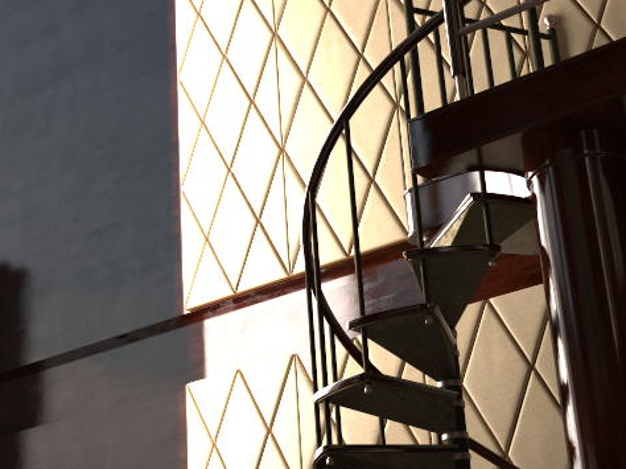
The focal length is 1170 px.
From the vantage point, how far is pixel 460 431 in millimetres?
3600

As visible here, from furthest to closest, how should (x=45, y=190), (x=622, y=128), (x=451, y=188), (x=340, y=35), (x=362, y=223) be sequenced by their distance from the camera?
1. (x=45, y=190)
2. (x=340, y=35)
3. (x=362, y=223)
4. (x=451, y=188)
5. (x=622, y=128)

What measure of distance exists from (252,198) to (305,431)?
43.3 inches

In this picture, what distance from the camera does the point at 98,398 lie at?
220 inches

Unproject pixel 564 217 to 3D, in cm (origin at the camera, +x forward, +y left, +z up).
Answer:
(315, -68, 5)

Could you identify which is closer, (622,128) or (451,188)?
(622,128)

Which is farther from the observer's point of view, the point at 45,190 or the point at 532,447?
the point at 45,190

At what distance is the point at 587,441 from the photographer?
294 cm

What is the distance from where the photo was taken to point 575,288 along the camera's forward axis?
3073 mm

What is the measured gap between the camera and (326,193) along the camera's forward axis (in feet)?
16.2

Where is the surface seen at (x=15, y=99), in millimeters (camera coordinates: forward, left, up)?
(6514, 1611, 729)

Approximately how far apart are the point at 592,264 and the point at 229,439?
2.28 m

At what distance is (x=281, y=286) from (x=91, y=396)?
1217 mm

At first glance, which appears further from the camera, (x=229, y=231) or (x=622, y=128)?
(x=229, y=231)

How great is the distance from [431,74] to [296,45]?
30.6 inches

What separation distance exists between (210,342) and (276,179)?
2.60ft

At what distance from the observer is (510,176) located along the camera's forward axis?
144 inches

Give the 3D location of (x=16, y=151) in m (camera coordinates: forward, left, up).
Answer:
(6.38, 1.57, 0.44)

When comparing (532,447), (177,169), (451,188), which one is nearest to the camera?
(451,188)

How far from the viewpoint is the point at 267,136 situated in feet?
17.2

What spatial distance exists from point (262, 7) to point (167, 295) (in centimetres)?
140

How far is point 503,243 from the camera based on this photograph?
13.0ft

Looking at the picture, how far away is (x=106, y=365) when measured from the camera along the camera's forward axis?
5628mm
